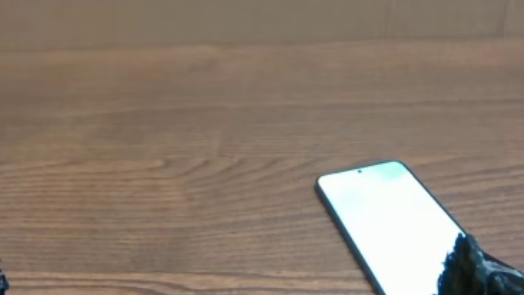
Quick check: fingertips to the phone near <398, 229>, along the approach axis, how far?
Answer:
170 millimeters more.
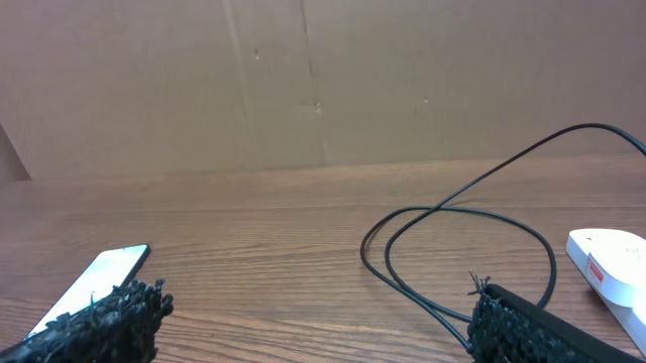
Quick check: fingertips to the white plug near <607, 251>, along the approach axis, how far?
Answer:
157 millimeters more.
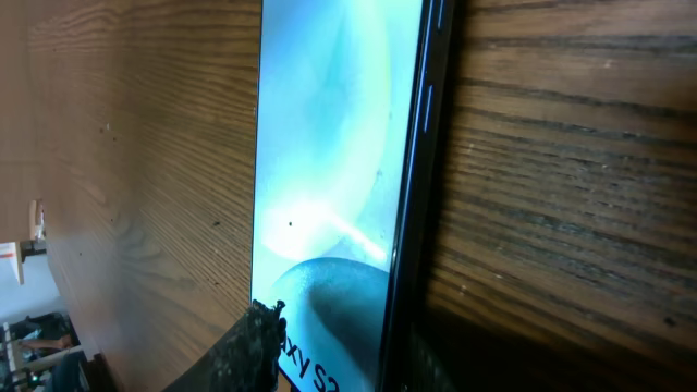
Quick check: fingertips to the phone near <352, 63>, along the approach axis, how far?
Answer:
23 millimeters more.
